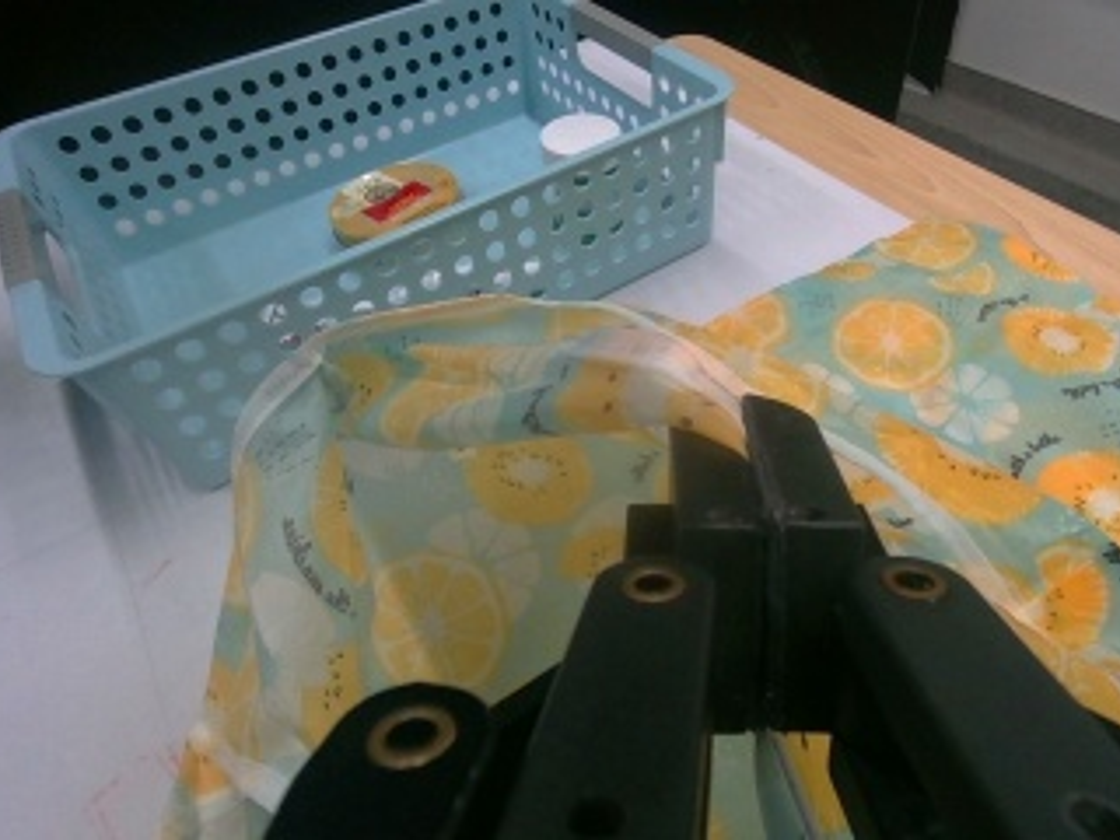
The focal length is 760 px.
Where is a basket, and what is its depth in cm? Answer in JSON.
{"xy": [180, 271], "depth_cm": 40.9}
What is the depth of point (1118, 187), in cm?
146.1
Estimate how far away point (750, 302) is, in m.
0.357
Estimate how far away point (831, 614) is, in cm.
7.8
